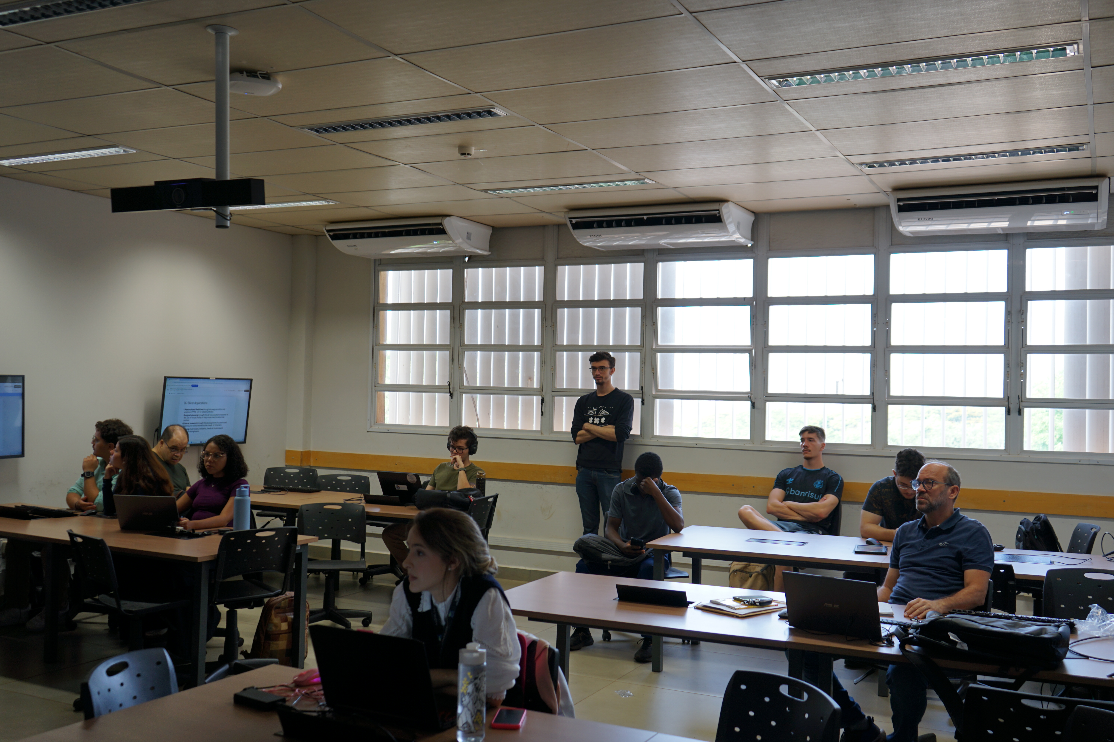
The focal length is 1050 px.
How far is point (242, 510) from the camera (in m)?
6.183
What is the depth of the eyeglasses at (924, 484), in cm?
460.3
